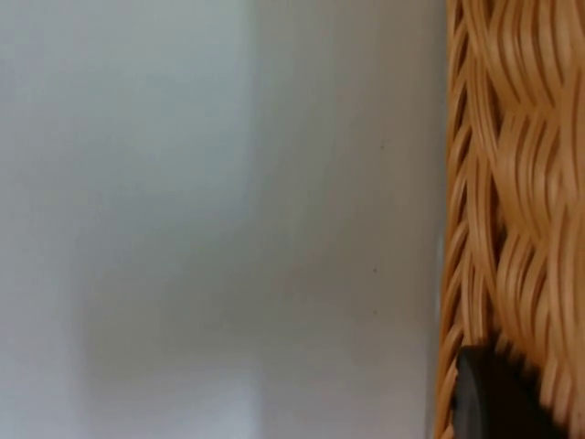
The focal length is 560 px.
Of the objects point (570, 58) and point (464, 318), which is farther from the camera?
point (464, 318)

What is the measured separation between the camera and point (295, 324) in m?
0.129

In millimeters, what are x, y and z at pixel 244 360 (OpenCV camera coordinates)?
(-11, 29, 125)

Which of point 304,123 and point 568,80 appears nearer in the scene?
point 568,80

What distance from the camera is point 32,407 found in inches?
4.19

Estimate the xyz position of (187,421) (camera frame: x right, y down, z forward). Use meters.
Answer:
(-0.023, 0.041, 0.120)

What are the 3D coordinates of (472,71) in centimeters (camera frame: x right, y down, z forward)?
(3.7, -3.3, 11.7)

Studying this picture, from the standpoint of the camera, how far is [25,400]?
0.346 feet

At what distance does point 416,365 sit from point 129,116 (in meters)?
0.093

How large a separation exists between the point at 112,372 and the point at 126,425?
0.012m

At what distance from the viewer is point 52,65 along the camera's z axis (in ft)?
0.334

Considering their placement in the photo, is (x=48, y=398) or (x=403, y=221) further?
(x=403, y=221)

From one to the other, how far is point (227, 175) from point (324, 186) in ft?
0.077

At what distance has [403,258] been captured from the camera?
0.140 metres

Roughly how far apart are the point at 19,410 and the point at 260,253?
55 mm

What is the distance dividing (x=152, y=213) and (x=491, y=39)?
0.243 ft

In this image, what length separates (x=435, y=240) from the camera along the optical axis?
0.143 metres

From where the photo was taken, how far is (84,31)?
0.103 m

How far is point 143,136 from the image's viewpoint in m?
0.110

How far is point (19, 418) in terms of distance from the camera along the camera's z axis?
4.07 inches

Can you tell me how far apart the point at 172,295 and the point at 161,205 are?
19mm
